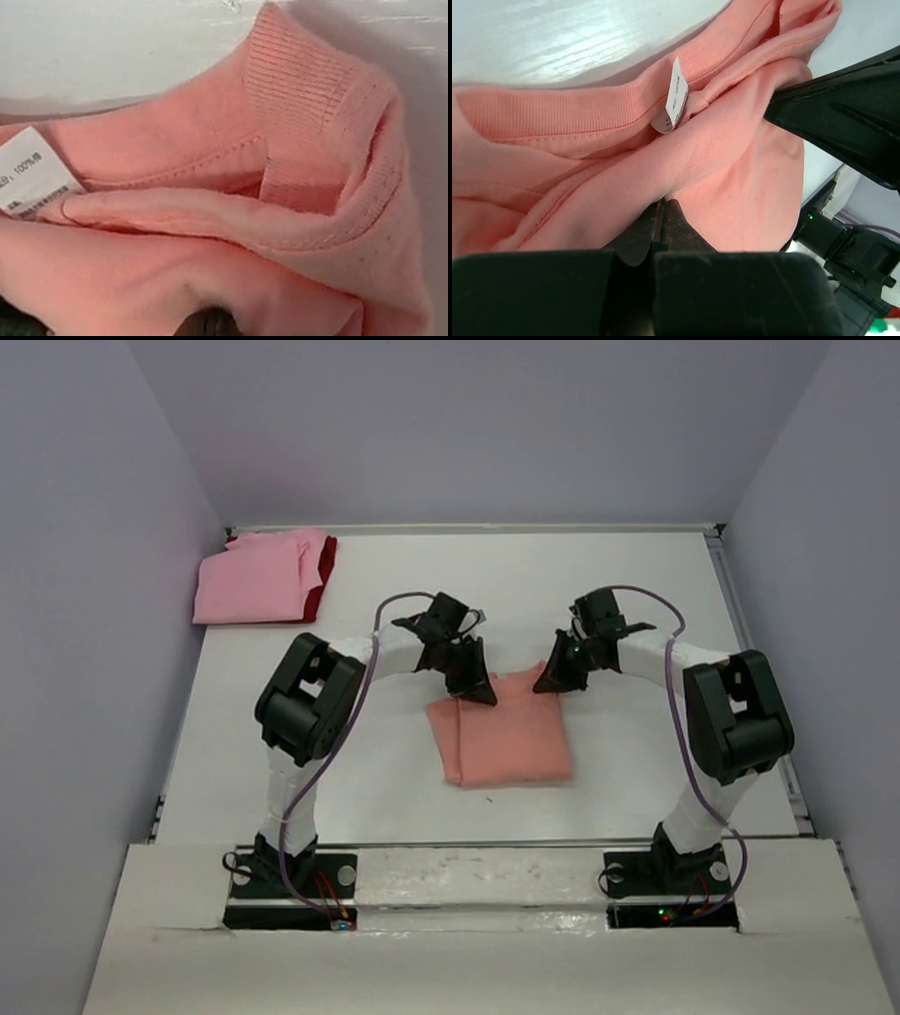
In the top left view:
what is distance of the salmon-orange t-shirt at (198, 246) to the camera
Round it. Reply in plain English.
In this image, the depth of the salmon-orange t-shirt at (198, 246) is roughly 14 cm.
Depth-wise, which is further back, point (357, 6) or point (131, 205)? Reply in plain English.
Of the pair point (357, 6) and point (131, 205), the one farther out is point (131, 205).
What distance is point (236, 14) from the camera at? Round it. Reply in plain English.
The depth at point (236, 14) is 13 cm.
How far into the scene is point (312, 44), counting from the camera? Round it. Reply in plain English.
Measured from the camera, point (312, 44) is 12 cm away.
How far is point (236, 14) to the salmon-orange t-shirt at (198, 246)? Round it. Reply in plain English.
The direct distance between point (236, 14) and the salmon-orange t-shirt at (198, 246) works out to 5 cm.
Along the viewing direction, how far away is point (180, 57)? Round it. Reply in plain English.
The distance from the camera to point (180, 57) is 14 cm.
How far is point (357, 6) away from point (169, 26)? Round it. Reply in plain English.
A straight line from point (357, 6) to point (169, 26) would be 4 cm long.
